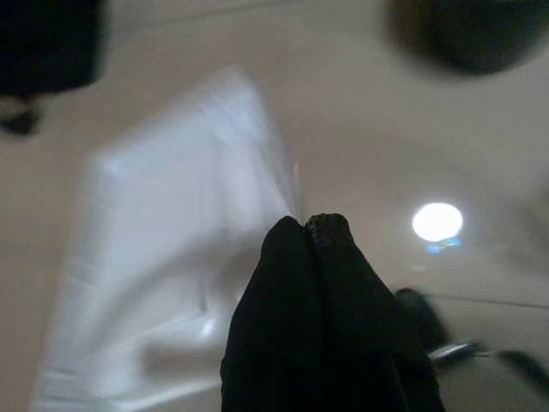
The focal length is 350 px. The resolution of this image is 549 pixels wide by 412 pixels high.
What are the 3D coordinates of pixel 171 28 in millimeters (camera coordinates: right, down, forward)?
(-256, -421, 836)

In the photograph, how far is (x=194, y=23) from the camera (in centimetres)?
82.6

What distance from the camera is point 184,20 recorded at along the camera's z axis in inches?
32.71

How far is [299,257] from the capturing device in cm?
7.3

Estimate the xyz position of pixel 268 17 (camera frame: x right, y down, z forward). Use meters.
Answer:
(-0.021, -0.433, 0.807)

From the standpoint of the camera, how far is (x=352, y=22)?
2.650ft

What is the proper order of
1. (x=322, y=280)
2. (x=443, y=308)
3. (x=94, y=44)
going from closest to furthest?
(x=322, y=280) → (x=443, y=308) → (x=94, y=44)

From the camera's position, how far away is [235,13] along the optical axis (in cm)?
81.3

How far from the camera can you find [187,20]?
0.83 m

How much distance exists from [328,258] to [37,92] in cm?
107.5

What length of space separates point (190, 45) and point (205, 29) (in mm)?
51

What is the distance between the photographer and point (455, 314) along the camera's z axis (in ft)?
1.86

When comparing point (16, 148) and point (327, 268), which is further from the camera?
point (16, 148)

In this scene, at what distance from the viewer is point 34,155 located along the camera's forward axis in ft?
2.93

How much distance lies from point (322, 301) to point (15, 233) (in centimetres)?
106.9

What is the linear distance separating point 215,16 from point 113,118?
34.5cm

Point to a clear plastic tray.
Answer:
[163, 257]
